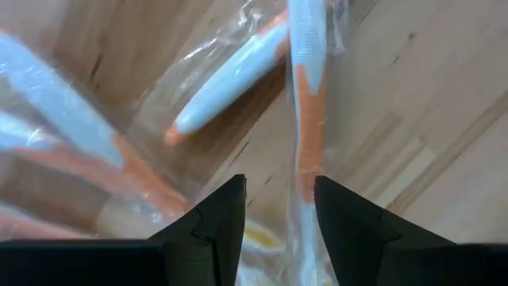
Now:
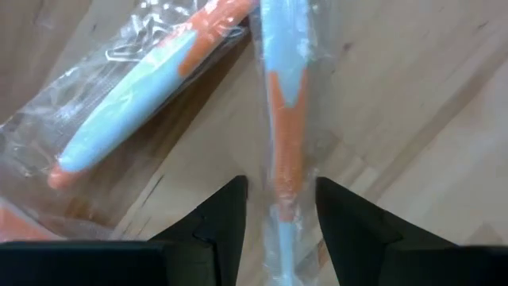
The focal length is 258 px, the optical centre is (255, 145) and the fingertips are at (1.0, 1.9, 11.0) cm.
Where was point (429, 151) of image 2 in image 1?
[486, 137]
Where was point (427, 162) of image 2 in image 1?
[485, 147]
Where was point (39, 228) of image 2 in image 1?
[153, 176]
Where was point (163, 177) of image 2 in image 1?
[248, 143]
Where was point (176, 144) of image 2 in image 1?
[261, 116]
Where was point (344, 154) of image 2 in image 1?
[403, 134]
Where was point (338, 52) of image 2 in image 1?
[402, 41]
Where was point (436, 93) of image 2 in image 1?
[494, 82]
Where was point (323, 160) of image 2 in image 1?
[384, 138]
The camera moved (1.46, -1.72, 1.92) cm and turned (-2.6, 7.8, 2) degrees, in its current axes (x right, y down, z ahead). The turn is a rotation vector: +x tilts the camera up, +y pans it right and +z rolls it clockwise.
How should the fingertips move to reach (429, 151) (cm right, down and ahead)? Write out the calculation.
Match in image 1: (486, 137)
Lens distortion: small
Without the rotation = (486, 137) rotated by (2.6, -7.8, -2) degrees = (429, 120)
Parallax in y = 120 - 151 = -31 px
Pixels from centre = 120 - 145 = -25 px
Depth = (focal length · move down - pixels from centre · move ahead) / parallax = (258 · (-1.72) - (-25) · 1.92) / (-31) = (-443.76 - (-48)) / (-31) = -395.76 / (-31) = 12.8 cm
Right of the camera = (x - centre x) · depth / focal length = (429 - 255) · 12.8 / 258 = 8.6 cm
Down from the camera = (y - centre y) · depth / focal length = (151 - 145) · 12.8 / 258 = 0.3 cm
From the fingertips = (right, down, depth) - fingertips = (8.6, 0.3, 12.8) - (1.0, 1.9, 11.0) = (7.6, -1.6, 1.8) cm
Between the fingers? no
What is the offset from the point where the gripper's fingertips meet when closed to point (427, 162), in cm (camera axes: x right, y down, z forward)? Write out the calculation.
Match in image 1: (485, 147)
Lens distortion: small
Without the rotation = (485, 147) rotated by (2.6, -7.8, -2) degrees = (428, 129)
Parallax in y = 129 - 162 = -33 px
Pixels from centre = 129 - 145 = -16 px
Depth = (focal length · move down - pixels from centre · move ahead) / parallax = (258 · (-1.72) - (-16) · 1.92) / (-33) = (-443.76 - (-30.72)) / (-33) = -413.04 / (-33) = 12.5 cm
Right of the camera = (x - centre x) · depth / focal length = (427 - 255) · 12.5 / 258 = 8.3 cm
Down from the camera = (y - centre y) · depth / focal length = (162 - 145) · 12.5 / 258 = 0.8 cm
From the fingertips = (right, down, depth) - fingertips = (8.3, 0.8, 12.5) - (1.0, 1.9, 11.0) = (7.3, -1.1, 1.5) cm
Between the fingers? no
